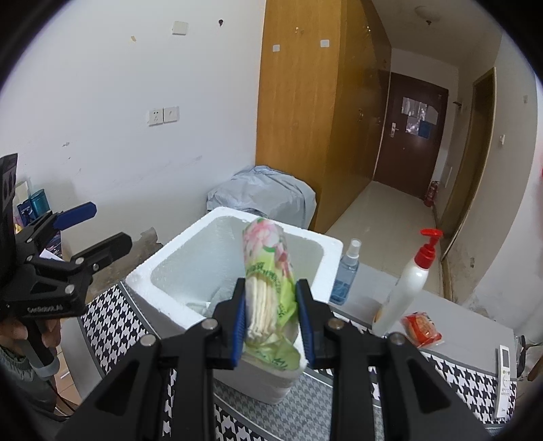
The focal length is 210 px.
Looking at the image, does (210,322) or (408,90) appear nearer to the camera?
(210,322)

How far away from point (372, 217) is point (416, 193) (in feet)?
5.257

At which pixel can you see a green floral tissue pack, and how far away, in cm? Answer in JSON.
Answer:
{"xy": [270, 271], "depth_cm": 9.8}

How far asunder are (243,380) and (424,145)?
148.37 inches

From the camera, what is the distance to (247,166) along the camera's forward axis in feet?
5.080

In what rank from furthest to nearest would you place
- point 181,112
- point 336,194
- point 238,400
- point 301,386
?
point 336,194
point 181,112
point 301,386
point 238,400

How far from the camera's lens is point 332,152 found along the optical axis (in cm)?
129.9

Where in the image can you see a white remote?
(506, 380)

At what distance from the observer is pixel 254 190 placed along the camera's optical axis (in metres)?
1.300

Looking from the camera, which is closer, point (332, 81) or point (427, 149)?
point (332, 81)

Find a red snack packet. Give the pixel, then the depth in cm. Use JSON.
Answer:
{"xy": [421, 329], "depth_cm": 26.7}

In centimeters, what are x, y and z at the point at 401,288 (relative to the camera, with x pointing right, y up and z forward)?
(18.0, -7.9, 23.9)

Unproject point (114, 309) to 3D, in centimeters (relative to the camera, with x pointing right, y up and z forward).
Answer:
(-29.8, -14.8, 28.8)

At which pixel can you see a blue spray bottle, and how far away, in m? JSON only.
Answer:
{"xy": [346, 275], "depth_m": 0.320}

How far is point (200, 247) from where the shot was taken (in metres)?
0.243

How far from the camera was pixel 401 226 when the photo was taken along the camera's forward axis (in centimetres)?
209.6

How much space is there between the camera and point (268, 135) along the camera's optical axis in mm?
1417

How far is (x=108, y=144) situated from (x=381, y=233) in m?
2.316

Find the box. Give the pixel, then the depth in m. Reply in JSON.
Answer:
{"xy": [163, 271], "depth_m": 0.193}

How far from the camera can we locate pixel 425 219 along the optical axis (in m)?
2.318

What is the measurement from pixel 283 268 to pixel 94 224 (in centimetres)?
109.8

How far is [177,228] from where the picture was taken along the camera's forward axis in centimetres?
123.0
